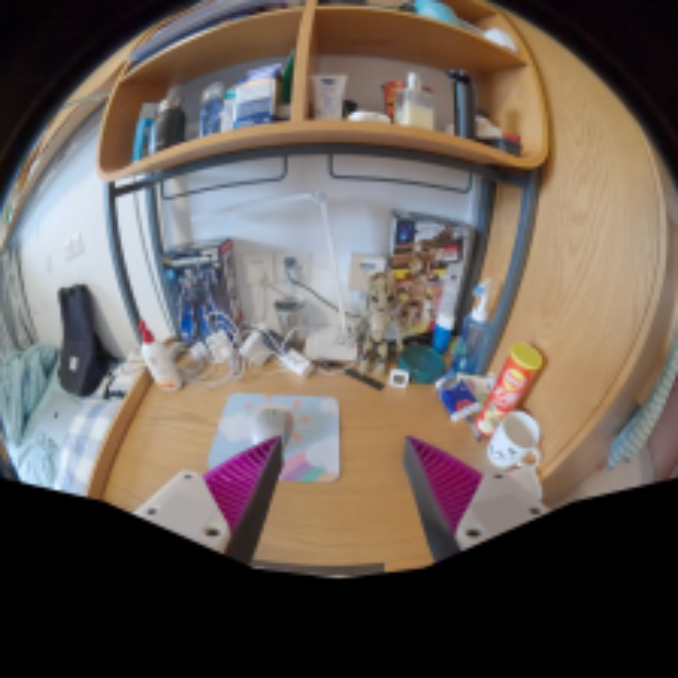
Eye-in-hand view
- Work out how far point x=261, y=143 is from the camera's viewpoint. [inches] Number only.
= 14.4
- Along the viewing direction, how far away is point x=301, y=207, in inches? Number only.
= 24.1
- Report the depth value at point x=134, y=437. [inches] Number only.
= 18.1
